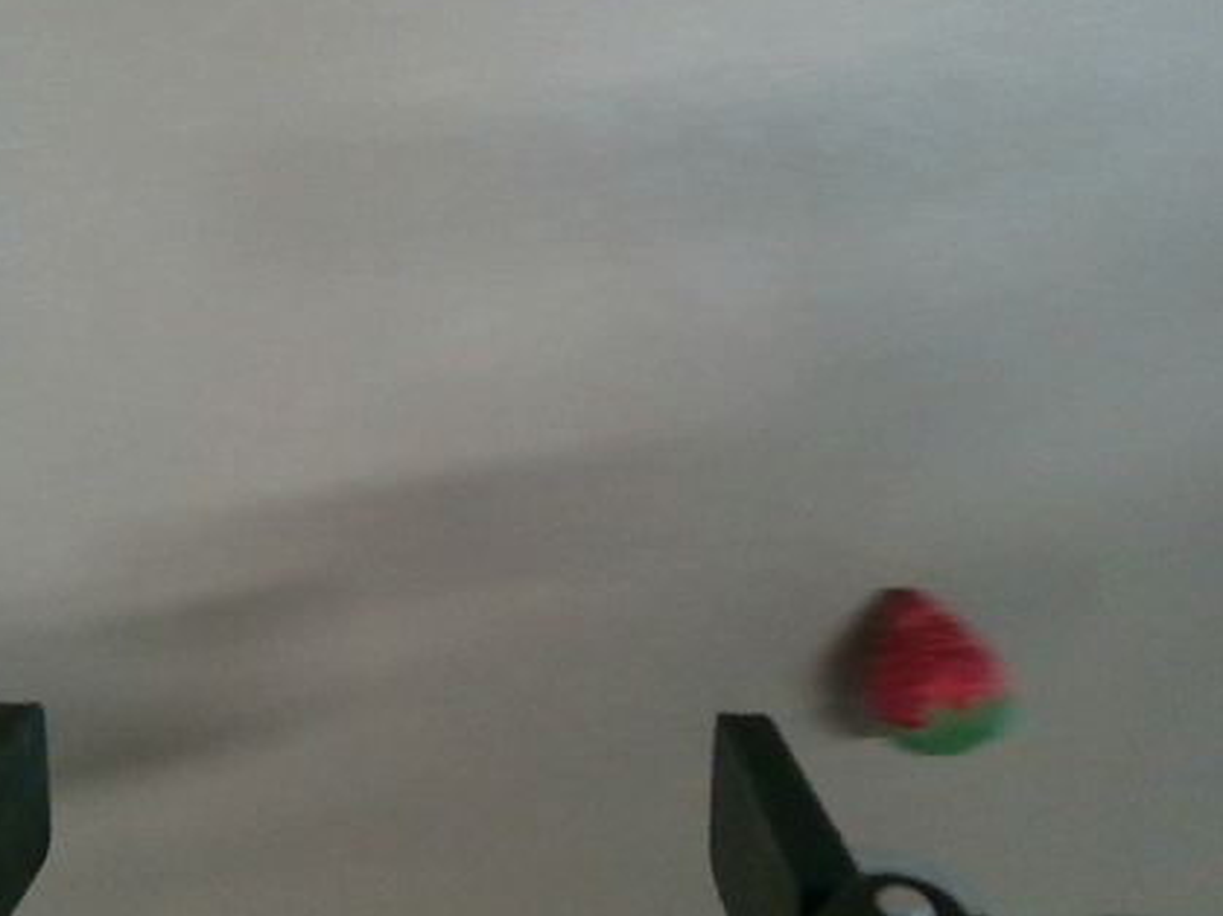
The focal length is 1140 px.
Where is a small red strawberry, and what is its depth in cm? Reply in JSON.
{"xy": [932, 687], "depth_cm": 25.5}
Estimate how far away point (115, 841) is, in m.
0.243
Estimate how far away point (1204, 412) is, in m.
0.292
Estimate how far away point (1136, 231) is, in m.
0.282
